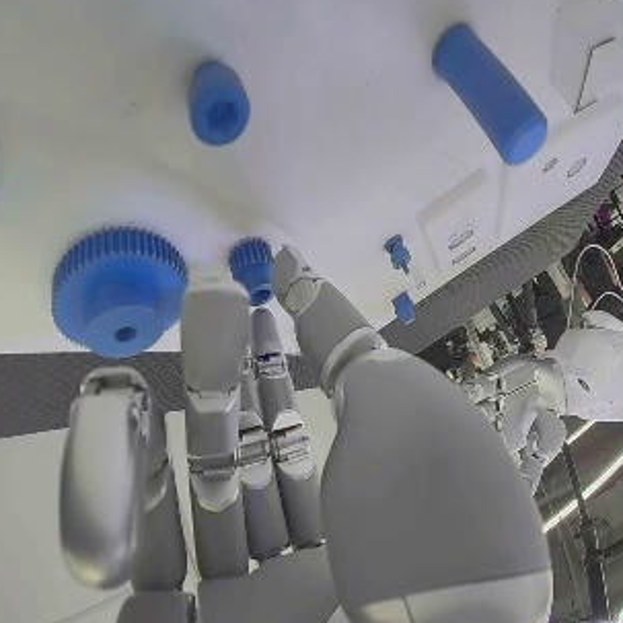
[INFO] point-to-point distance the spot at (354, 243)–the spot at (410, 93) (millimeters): 86
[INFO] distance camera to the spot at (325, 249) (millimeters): 167
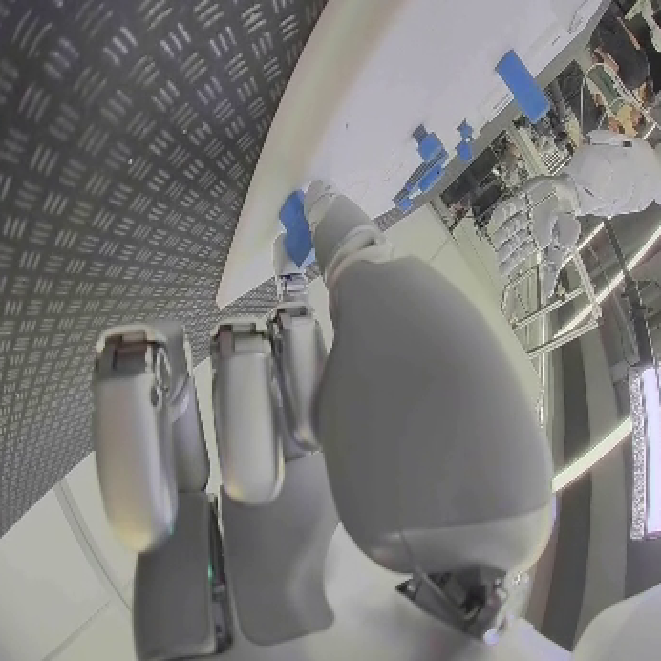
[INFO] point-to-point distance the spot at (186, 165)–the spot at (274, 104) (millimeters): 33
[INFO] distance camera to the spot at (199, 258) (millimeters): 115
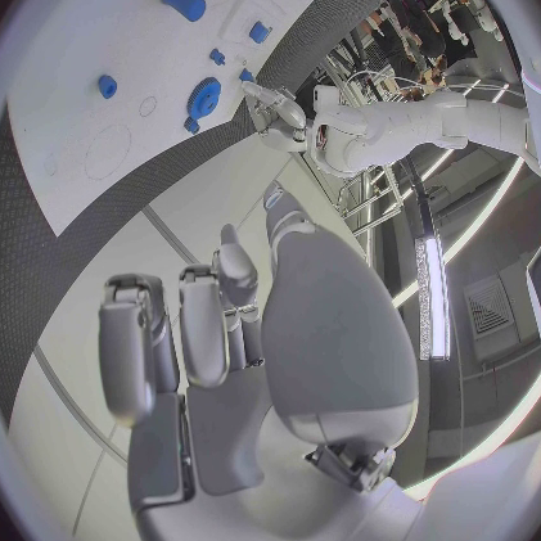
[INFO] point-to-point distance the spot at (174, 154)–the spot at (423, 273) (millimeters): 786
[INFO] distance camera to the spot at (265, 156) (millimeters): 1209
